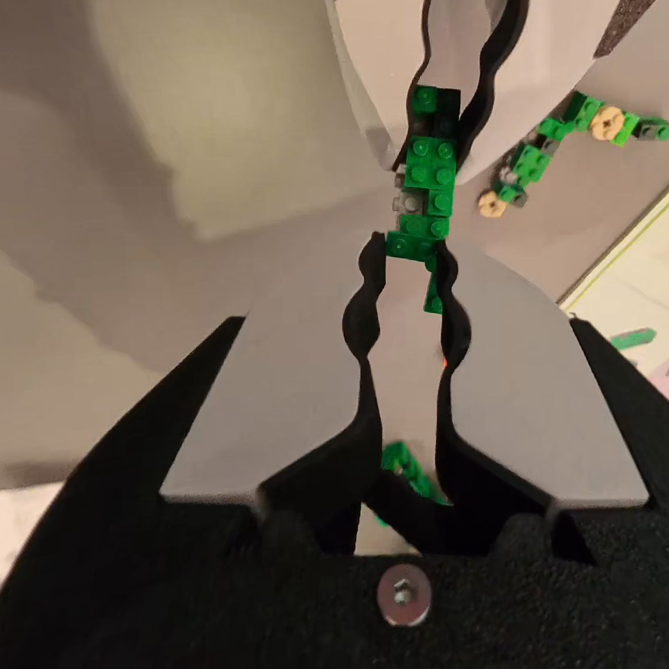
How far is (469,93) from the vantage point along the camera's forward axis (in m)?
0.214

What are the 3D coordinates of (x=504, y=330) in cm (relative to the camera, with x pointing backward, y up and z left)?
(-8.7, 0.1, -3.4)

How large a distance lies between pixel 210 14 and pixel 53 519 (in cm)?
22.3

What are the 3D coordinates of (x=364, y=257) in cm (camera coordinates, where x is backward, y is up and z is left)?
(-11.2, 2.0, -0.9)

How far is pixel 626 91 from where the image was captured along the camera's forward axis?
0.201m

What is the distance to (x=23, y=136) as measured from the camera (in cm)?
26.4

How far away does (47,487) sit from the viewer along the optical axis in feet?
1.443

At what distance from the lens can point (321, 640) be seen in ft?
0.168

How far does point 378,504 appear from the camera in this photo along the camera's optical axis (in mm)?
91

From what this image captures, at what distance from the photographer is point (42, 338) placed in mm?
361

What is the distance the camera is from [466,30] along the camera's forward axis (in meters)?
0.196

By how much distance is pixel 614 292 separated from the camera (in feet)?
0.909

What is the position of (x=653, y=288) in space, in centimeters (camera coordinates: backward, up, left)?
(-27.1, 3.0, -21.0)
